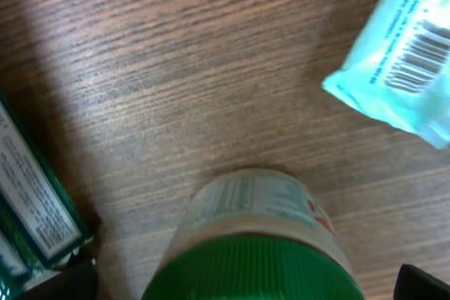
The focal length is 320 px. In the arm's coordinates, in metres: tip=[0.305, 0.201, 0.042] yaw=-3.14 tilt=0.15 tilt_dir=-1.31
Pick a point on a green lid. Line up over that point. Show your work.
Green lid: pixel (250, 286)
Spot straight below the gripper: (250, 206)
Offset right in the picture ~ 0.002 m
Offset up in the picture ~ 0.019 m, after correcting for the viewing angle (in raw pixels, the point is below the landing spot)
Picture right, in the arm's axes = (cos(yaw), sin(yaw)) = (cos(-3.14), sin(-3.14)) = (-1.000, -0.002)
Picture up, in the arm's axes = (-sin(yaw), cos(yaw)) = (0.002, -1.000)
Move = offset right * picture right + offset up * picture up = 0.002 * (-1.000, -0.002) + 0.019 * (0.002, -1.000) = (-0.002, -0.019) m
New position = tip + move = (0.305, 0.201) + (-0.002, -0.019) = (0.303, 0.182) m
Distance to move = sqrt((-0.002)**2 + (-0.019)**2) = 0.019 m
Lined up to begin with (within 0.02 m)? 0.019 < 0.02, so yes
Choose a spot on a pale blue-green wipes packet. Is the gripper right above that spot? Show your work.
Pale blue-green wipes packet: pixel (443, 52)
Spot straight below the gripper: (250, 206)
Offset right in the picture ~ 0.061 m
Offset up in the picture ~ 0.067 m
Picture right, in the arm's axes = (cos(yaw), sin(yaw)) = (cos(-3.14), sin(-3.14)) = (-1.000, -0.002)
Picture up, in the arm's axes = (-sin(yaw), cos(yaw)) = (0.002, -1.000)
Move = offset right * picture right + offset up * picture up = 0.061 * (-1.000, -0.002) + 0.067 * (0.002, -1.000) = (-0.061, -0.067) m
New position = tip + move = (0.305, 0.201) + (-0.061, -0.067) = (0.244, 0.134) m
Distance to move = sqrt((-0.061)**2 + (-0.067)**2) = 0.091 m
Lined up (within 0.02 m)? 0.091 >= 0.02, so no
